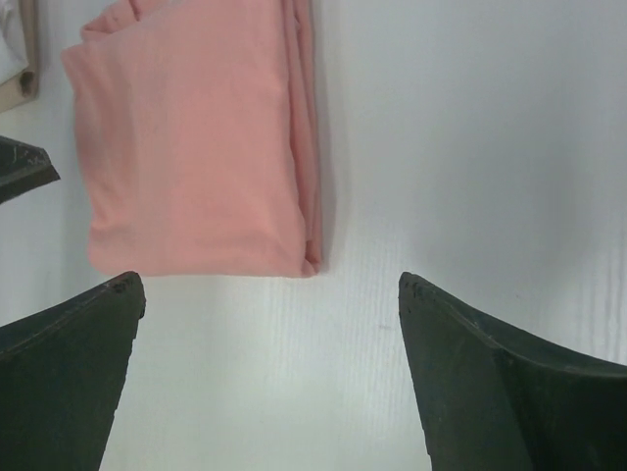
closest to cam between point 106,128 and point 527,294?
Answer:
Point 527,294.
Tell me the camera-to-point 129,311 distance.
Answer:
13.3 cm or so.
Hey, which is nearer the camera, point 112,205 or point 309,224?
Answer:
That would be point 309,224.
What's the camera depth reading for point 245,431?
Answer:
30.8 cm, roughly.
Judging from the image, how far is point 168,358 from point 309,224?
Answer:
I'd say 18.3 cm.
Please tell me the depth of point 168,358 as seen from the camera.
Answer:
It's roughly 35.0 cm from the lens.
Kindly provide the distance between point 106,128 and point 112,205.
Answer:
About 6.6 cm apart.
